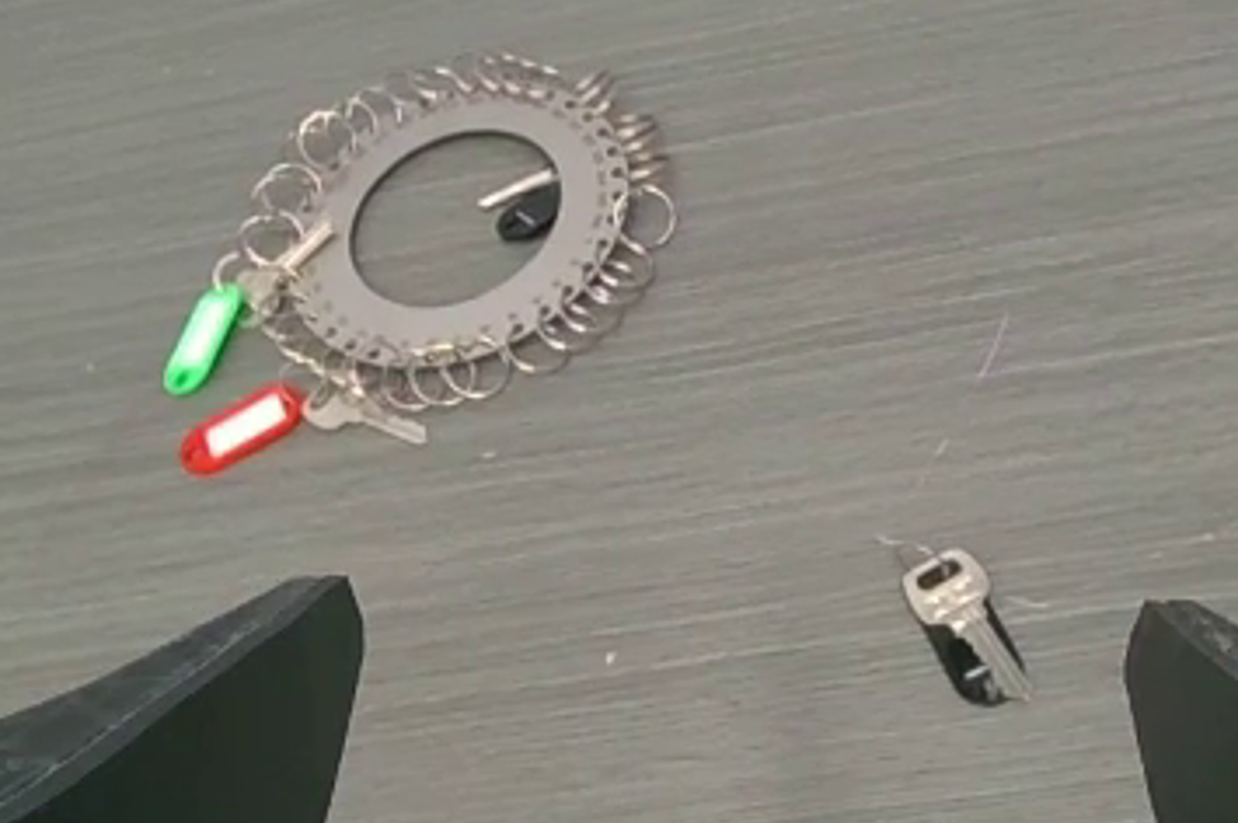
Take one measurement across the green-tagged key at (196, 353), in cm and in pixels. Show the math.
True size ≈ 4.5 cm
Endpoints: (178, 392), (228, 285)
Size in pixels = √((228 - 178)² + (392 - 285)²) = 118 px
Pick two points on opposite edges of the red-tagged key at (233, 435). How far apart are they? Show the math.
True size ≈ 4.7 cm
Endpoints: (187, 463), (301, 395)
Size in pixels = √((301 - 187)² + (463 - 395)²) = 133 px
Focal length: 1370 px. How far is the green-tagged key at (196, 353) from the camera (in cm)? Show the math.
Depth = focal length · true size / size in pixels = 1370 · 4.5 / 118 = 52.2 cm
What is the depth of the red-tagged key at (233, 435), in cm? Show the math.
Depth = focal length · true size / size in pixels = 1370 · 4.7 / 133 = 48.4 cm
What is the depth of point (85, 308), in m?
0.532
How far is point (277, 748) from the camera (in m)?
0.130
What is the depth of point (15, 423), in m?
0.510
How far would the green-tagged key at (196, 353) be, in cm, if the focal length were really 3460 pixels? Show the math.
Depth = focal length · true size / size in pixels = 3460 · 4.5 / 118 = 131.9 cm
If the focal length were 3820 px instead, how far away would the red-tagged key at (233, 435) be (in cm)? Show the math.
Depth = focal length · true size / size in pixels = 3820 · 4.7 / 133 = 135.0 cm
